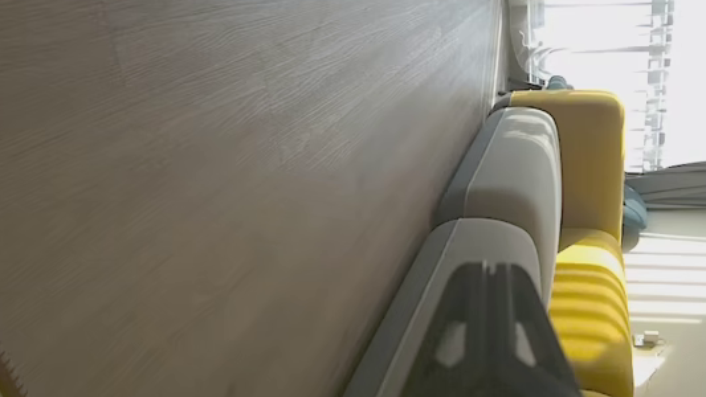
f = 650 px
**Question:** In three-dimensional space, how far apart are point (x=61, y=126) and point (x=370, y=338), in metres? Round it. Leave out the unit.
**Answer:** 1.0

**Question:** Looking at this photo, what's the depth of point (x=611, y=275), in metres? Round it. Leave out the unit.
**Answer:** 2.5

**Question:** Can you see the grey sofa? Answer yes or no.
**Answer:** yes

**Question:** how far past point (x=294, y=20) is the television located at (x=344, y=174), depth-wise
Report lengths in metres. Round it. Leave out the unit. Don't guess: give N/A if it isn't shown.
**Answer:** N/A

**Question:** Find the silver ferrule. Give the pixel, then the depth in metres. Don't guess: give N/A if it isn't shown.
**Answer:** N/A

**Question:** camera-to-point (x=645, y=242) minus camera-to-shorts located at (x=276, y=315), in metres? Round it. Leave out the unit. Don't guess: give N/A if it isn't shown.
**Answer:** N/A

